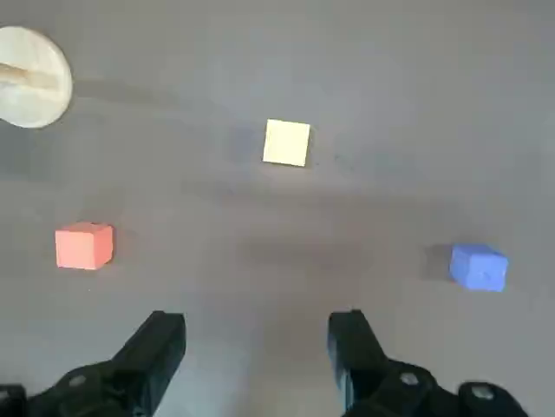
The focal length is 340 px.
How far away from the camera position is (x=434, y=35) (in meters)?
0.508

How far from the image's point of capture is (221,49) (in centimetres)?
52.0

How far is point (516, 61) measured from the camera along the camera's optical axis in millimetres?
513

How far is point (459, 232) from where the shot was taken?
0.567 meters

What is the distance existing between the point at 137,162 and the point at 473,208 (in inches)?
22.29

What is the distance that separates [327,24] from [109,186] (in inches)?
17.25

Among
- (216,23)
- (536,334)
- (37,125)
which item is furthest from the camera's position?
(536,334)

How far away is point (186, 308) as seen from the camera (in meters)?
0.606

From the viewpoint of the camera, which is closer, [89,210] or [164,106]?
[164,106]

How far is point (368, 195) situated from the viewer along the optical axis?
558 mm

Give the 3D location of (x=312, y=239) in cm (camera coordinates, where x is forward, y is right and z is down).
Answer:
(57.4, 5.5, 4.6)

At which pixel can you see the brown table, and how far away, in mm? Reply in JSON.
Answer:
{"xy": [389, 105], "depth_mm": 530}

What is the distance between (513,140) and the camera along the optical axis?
1.759ft

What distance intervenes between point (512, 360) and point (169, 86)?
2.535ft

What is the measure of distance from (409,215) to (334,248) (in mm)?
138

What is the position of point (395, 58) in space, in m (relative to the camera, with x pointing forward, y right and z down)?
(0.516, 0.179, -0.238)

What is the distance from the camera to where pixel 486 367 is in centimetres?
61.8

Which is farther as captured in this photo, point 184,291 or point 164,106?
point 184,291
